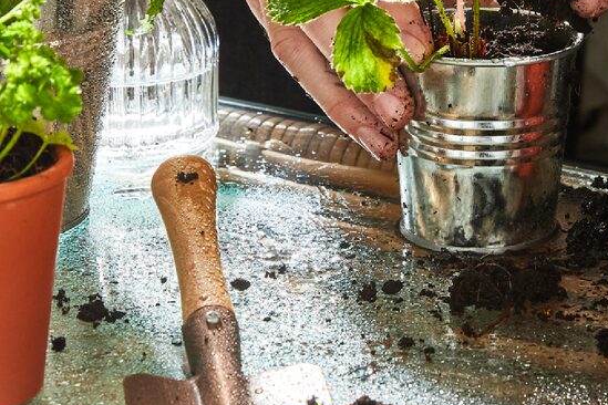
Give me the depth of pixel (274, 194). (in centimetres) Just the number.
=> 86.3
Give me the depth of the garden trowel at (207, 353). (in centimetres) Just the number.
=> 69.6
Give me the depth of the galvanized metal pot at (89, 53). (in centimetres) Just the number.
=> 79.0
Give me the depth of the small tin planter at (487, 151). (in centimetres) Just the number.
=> 78.2
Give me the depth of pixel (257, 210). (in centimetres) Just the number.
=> 84.6
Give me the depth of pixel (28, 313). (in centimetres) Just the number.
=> 67.4
